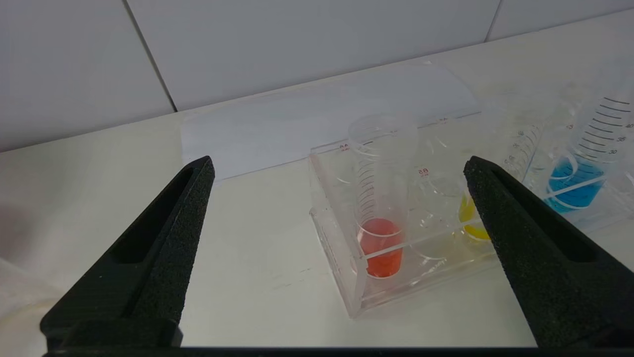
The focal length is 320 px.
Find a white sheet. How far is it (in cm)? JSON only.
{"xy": [317, 119], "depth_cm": 33.5}
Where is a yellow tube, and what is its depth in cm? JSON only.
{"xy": [469, 223], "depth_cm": 20.2}
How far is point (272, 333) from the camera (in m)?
0.208
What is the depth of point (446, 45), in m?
0.410
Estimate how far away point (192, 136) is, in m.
0.327
